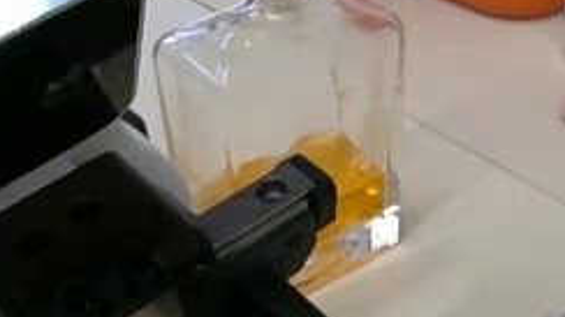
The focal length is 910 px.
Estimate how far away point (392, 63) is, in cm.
36.4
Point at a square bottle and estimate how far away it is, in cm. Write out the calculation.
Position in the image: (281, 112)
Edge pixels: (165, 120), (401, 120)
Apparent size = 401 - 165 = 236 px
Actual size ≈ 9.7 cm
Distance = focal length · actual size / apparent size = 910 · 9.7 / 236 = 37.4 cm
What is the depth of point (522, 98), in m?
0.521
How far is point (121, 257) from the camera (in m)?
0.137
